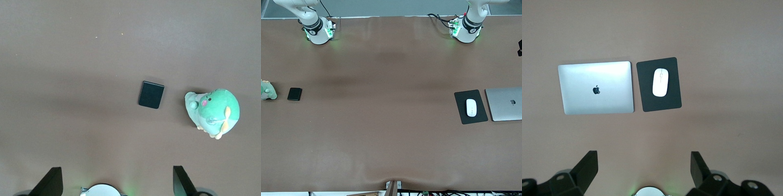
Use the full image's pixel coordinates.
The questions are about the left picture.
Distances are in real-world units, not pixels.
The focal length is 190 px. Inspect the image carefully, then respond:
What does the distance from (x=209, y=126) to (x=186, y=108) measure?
0.128 meters

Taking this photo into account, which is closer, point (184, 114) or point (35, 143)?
point (184, 114)

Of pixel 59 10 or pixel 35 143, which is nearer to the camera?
pixel 59 10

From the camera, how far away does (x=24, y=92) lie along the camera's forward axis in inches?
25.94

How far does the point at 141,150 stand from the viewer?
697 mm

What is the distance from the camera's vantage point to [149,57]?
24.31 inches

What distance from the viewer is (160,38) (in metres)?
0.602

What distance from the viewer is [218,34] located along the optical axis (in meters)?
0.592

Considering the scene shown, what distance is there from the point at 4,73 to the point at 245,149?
0.899m

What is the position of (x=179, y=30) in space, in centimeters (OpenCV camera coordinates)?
(15.5, -21.2, 59.4)

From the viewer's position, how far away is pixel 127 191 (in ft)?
2.441

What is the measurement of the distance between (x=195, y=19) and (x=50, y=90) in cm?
53.2

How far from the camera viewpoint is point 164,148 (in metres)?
0.693

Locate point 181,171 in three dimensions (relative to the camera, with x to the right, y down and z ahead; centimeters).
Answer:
(3.8, 5.3, 13.6)

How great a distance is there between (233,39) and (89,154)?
2.079 feet

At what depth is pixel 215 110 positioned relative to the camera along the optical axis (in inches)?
18.73
